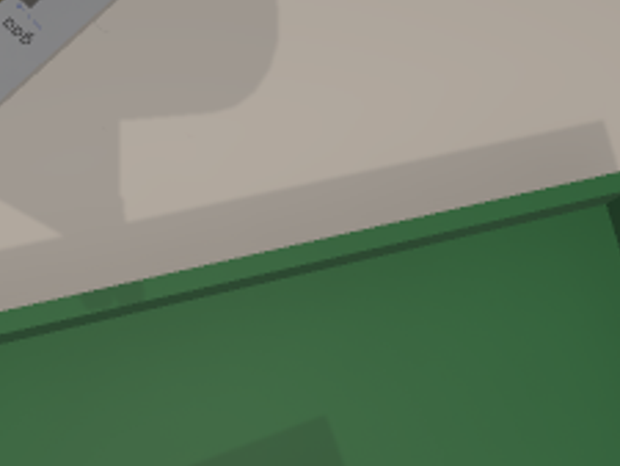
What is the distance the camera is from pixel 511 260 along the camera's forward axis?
0.297 meters

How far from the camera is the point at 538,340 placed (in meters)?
0.293

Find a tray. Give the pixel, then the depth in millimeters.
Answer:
[238, 414], 275 millimeters

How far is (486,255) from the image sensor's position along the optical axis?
0.973ft

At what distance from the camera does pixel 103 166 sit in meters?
0.287
